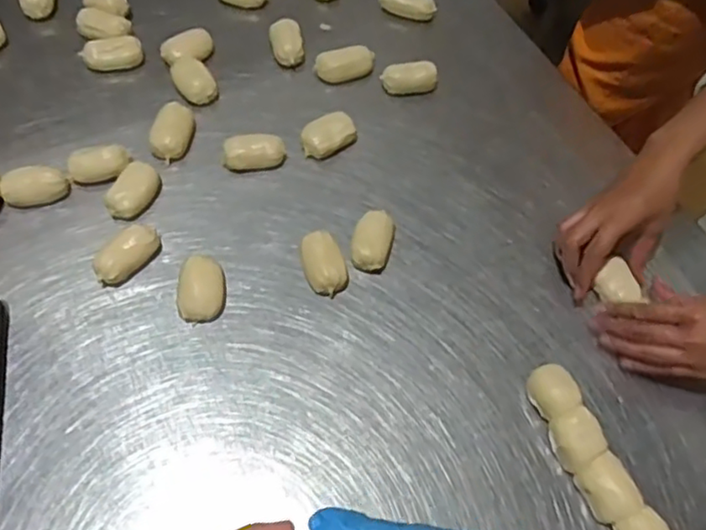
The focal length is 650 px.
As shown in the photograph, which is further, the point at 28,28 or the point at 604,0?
the point at 604,0

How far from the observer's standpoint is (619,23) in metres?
1.12

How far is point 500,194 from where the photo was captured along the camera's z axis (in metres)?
0.73

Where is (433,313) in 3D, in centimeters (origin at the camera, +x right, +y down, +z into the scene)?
(8.1, 4.9, 65.0)

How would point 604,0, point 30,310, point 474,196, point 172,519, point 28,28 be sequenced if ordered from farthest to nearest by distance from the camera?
point 604,0 > point 28,28 > point 474,196 > point 30,310 > point 172,519

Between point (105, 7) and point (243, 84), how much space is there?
192 millimetres

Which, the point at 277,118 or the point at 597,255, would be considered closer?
the point at 597,255

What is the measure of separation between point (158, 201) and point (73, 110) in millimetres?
171

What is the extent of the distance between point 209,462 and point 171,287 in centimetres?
17.4

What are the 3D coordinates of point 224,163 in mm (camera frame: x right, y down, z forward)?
(-140, -110, 707)

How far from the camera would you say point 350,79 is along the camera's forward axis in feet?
2.57

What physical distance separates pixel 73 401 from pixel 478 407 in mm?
366

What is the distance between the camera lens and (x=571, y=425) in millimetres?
564

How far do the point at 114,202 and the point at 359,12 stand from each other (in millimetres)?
425

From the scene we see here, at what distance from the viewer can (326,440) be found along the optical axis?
0.57 meters

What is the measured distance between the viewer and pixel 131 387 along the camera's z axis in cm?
58.6

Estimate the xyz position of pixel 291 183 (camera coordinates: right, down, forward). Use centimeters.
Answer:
(-6.6, -8.8, 70.4)

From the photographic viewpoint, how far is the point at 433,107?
0.79 metres

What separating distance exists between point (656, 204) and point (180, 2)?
63.0 centimetres

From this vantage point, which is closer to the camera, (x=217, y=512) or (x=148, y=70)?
(x=217, y=512)

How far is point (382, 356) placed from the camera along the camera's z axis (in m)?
0.62

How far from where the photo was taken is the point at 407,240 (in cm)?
69.1

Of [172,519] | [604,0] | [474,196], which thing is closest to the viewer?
[172,519]
